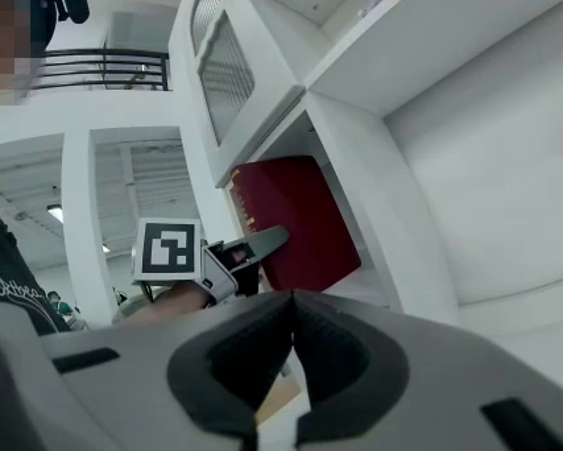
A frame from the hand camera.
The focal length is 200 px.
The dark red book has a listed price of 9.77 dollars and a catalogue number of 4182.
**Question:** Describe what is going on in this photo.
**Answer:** A tilted, low view shows a gripper in the foreground and another gripper device with a black-and-white marker reaching up to a dark red book in a white shelf. A cabinet door with a ribbed panel is above the book. Behind it, on the left, are white pillars, a black railing and an industrial-looking ceiling.

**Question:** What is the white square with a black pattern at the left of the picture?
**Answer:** A black-and-white fiducial marker

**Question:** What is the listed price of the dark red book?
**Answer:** 9.77 dollars

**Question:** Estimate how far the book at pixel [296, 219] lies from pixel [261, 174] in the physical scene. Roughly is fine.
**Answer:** 86 mm

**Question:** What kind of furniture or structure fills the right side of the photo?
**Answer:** It is a white shelving unit or cabinet, seen from below at a tilt.

